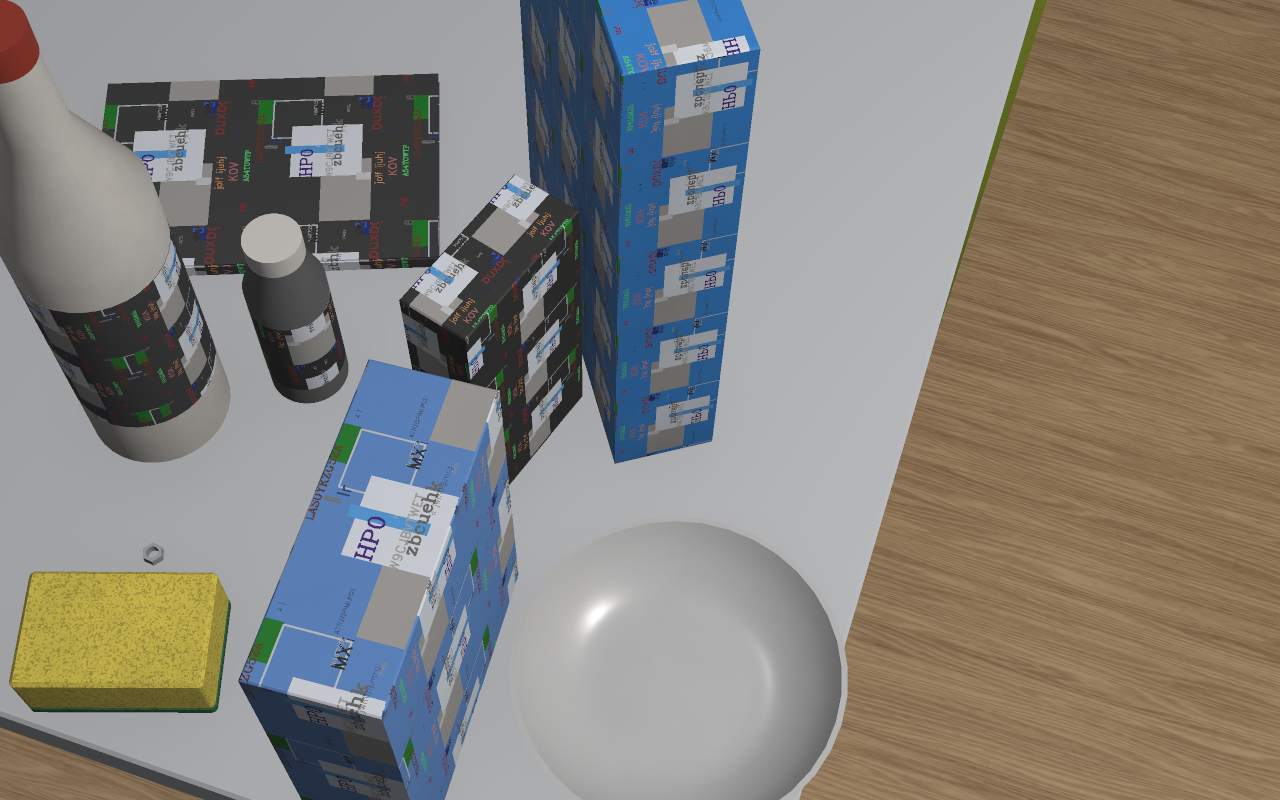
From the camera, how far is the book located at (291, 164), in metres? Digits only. 0.997
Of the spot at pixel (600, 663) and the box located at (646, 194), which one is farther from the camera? spot at pixel (600, 663)
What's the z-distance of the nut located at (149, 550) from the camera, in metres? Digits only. 0.878
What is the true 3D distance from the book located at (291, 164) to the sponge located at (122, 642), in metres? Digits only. 0.320
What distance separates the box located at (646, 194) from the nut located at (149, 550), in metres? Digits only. 0.354
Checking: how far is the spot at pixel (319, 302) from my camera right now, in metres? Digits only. 0.858
